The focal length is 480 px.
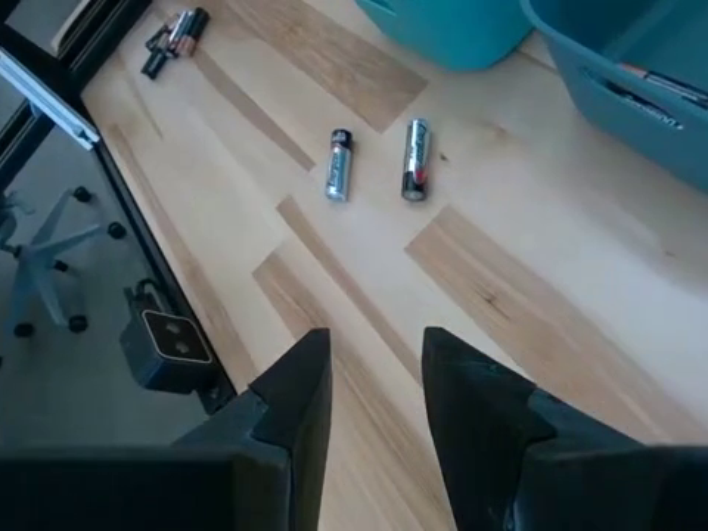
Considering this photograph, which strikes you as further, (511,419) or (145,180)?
(145,180)

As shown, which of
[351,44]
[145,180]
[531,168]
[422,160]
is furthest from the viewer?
[145,180]

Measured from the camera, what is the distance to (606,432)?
6.4 centimetres

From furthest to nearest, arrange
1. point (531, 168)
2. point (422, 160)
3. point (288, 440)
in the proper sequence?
1. point (422, 160)
2. point (531, 168)
3. point (288, 440)

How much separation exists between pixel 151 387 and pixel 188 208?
0.542 ft

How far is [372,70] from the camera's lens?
1.139 ft

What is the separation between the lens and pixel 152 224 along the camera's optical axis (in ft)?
1.354

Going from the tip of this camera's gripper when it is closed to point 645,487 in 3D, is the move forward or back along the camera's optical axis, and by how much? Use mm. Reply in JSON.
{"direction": "back", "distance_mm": 69}

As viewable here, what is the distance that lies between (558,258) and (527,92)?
104 mm

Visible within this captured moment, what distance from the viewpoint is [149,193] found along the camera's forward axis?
43.0 centimetres

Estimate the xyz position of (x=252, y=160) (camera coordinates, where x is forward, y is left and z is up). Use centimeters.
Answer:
(37.7, 8.0, 8.3)

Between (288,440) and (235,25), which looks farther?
(235,25)

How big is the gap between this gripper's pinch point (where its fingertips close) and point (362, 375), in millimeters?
170

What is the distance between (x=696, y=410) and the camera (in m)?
0.201

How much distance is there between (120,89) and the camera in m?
0.522

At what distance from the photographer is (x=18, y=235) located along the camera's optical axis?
6.356ft

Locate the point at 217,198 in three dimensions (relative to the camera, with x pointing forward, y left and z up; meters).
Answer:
(0.383, 0.110, 0.054)

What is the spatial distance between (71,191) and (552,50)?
7.586 ft

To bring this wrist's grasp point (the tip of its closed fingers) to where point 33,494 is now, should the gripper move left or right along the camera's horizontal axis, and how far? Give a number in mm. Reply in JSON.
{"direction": "left", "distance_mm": 28}

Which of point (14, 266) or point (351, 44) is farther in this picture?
point (14, 266)

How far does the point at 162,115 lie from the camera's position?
0.462 metres

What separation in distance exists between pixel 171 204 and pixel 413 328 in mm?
253

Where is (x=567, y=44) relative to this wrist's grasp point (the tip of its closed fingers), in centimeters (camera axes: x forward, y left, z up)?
(8.0, -7.8, 10.4)

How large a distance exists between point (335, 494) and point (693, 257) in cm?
20.8

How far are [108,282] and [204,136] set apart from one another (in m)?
1.669

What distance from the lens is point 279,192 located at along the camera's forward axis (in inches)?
13.87

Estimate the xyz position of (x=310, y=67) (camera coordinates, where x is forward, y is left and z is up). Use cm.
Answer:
(38.1, 3.5, 15.7)
